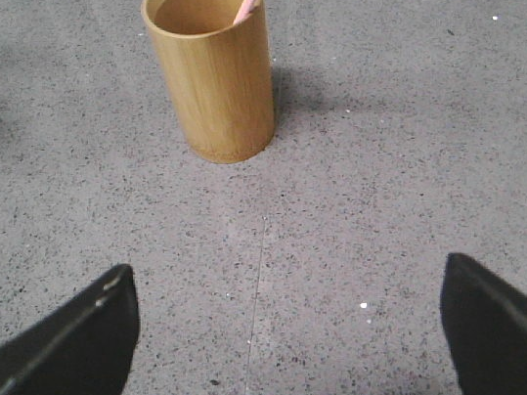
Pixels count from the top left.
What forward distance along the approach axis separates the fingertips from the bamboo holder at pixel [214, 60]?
21.8 centimeters in the pointing direction.

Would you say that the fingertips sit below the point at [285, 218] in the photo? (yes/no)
Yes.

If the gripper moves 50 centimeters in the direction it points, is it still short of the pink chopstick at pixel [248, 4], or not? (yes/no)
No

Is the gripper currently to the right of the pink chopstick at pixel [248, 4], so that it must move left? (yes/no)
Yes

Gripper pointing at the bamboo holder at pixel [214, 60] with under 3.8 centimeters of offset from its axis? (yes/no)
No

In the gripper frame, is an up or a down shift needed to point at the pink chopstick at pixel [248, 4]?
It's up in the gripper's frame.

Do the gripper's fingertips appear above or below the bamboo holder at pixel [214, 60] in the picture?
The gripper's fingertips appear below the bamboo holder at pixel [214, 60] in the picture.

